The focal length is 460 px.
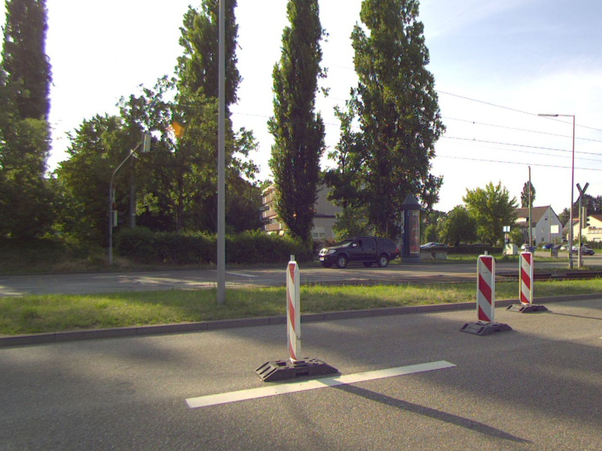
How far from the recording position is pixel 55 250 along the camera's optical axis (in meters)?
25.0

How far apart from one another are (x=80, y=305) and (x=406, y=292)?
241 inches

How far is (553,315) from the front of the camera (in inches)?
316

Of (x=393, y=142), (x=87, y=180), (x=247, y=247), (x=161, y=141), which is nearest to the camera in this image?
(x=161, y=141)

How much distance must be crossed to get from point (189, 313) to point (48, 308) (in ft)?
8.25

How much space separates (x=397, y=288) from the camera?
10610mm

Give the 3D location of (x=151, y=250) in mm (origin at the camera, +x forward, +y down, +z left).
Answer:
(27130, 1382, 8273)

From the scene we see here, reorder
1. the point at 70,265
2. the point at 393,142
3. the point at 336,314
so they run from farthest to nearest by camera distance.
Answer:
the point at 393,142 > the point at 70,265 > the point at 336,314

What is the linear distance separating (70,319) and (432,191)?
38540 mm

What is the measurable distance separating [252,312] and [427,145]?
37.3 meters

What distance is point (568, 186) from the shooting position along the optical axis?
24046 millimetres

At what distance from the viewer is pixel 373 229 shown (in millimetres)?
45275

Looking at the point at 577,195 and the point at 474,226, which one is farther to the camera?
the point at 474,226

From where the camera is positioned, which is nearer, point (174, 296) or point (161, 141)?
point (174, 296)

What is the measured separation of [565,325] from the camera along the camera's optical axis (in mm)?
7137

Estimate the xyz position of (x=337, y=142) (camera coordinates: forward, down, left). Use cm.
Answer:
(4072, -703, -325)

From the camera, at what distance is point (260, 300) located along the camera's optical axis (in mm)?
8735

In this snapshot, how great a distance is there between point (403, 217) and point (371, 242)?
6.59 metres

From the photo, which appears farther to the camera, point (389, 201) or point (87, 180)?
point (87, 180)

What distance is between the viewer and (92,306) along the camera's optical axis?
839 cm

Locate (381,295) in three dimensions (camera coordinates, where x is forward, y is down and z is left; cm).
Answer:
(935, 139, -165)

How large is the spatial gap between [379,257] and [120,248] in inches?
619

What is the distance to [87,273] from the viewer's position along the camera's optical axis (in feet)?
66.6
